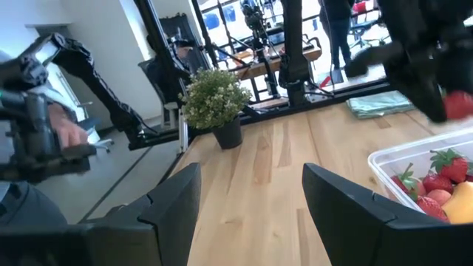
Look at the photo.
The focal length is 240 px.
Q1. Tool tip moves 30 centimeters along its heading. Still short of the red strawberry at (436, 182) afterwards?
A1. No.

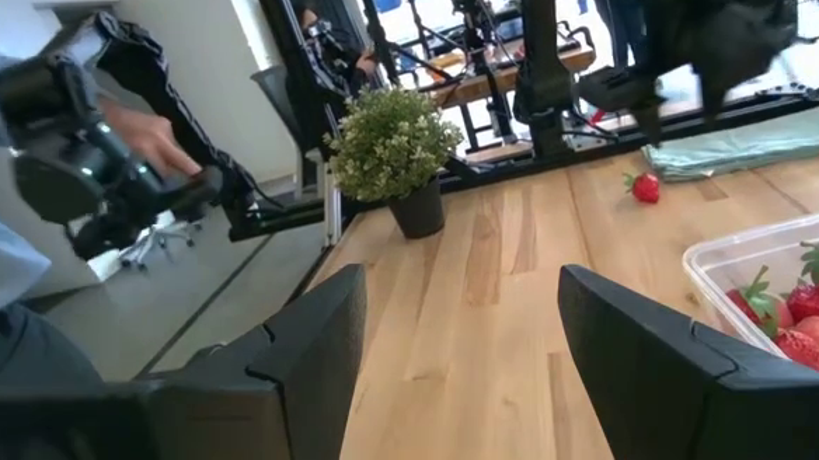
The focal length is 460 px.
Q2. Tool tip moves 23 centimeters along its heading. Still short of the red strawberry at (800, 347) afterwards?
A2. No.

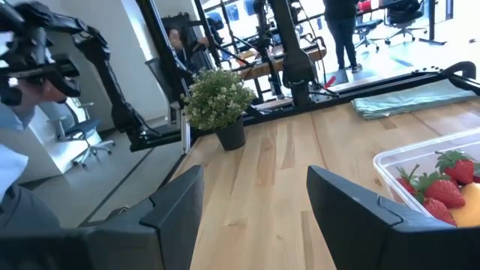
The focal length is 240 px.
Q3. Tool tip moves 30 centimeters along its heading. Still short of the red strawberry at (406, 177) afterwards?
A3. No.

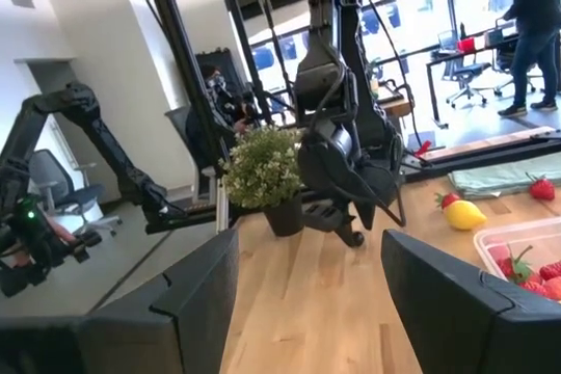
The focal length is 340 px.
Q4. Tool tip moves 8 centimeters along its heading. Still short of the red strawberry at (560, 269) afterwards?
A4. Yes.

